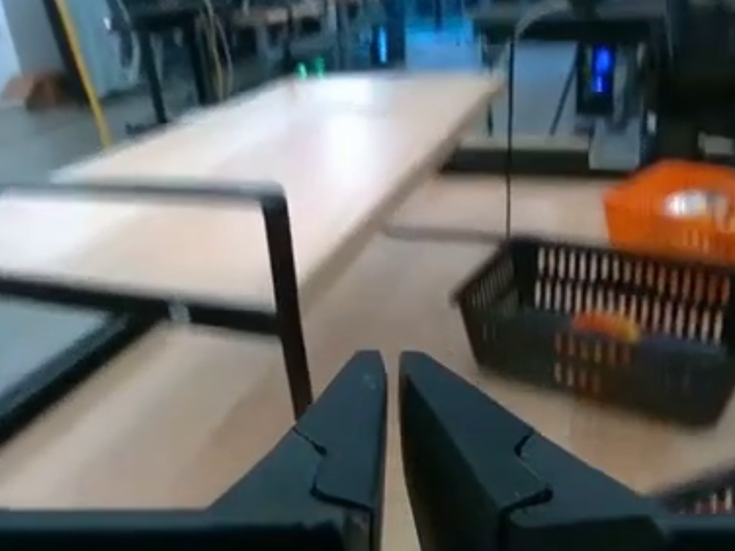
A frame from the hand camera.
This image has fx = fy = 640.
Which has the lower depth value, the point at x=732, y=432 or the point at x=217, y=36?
The point at x=732, y=432 sits closer.

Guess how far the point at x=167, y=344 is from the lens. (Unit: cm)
Looks like 46.0 cm.

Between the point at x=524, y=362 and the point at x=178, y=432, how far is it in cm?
It comes to 20.8 cm.

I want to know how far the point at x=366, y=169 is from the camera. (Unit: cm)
About 30.4 cm from the camera.

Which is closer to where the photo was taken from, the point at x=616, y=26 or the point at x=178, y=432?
The point at x=178, y=432 is in front.

